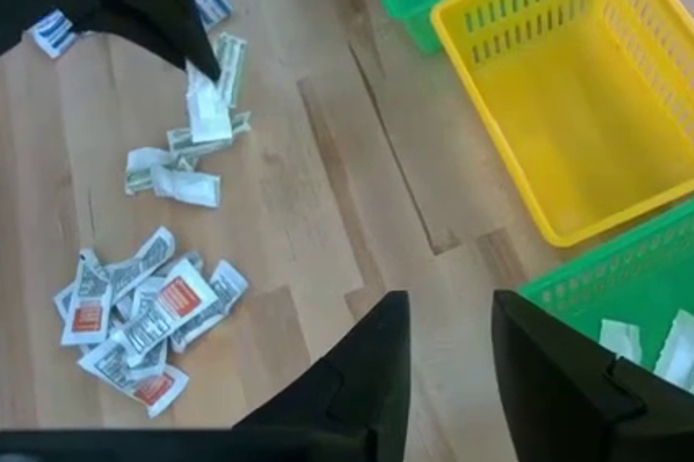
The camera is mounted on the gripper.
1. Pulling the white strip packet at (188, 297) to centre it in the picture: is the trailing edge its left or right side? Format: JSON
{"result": "left"}
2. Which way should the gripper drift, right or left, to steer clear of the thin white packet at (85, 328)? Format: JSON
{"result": "right"}
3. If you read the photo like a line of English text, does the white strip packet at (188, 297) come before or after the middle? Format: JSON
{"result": "before"}
